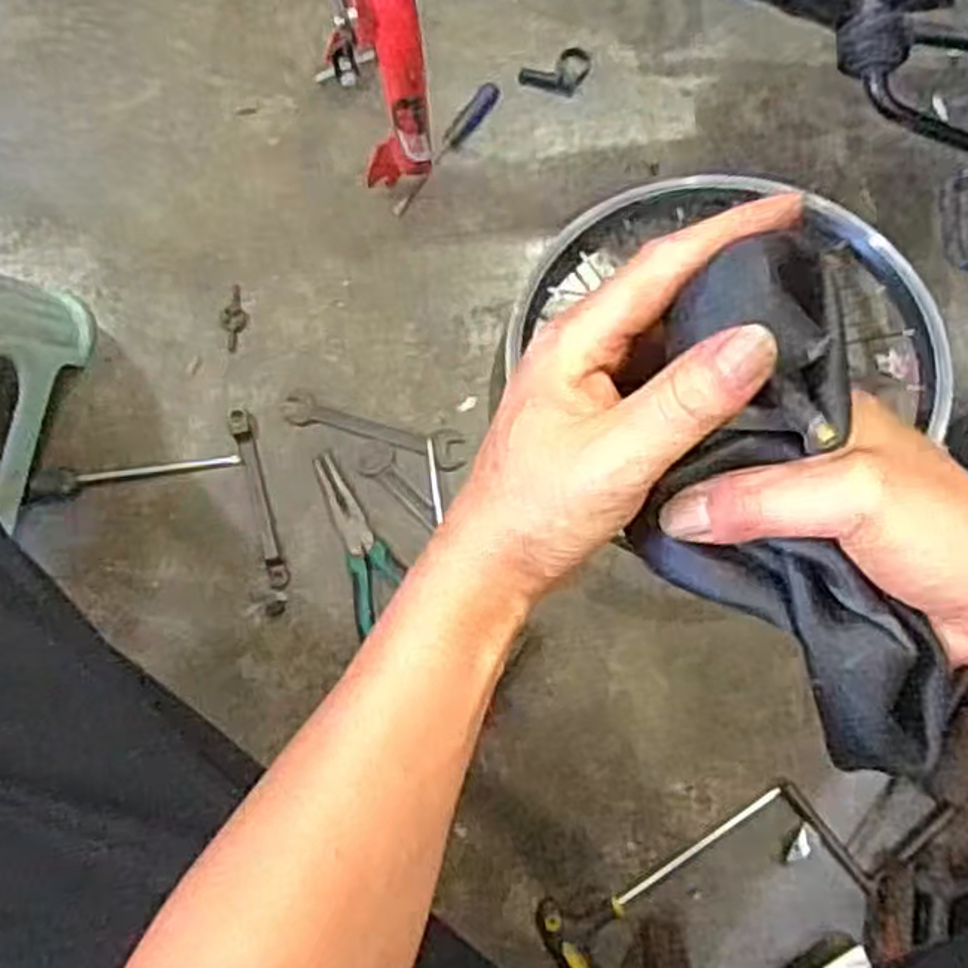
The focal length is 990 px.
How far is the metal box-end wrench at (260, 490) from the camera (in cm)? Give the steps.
Edge pixels: (237, 409), (280, 591)
Real span across the line of sight ~ 14.7 cm
Apparent span = sqrt((280 - 237)**2 + (591 - 409)**2) = 187 px
Distance = focal length * real span / apparent span = 990 * 14.7 / 187 = 77.8 cm
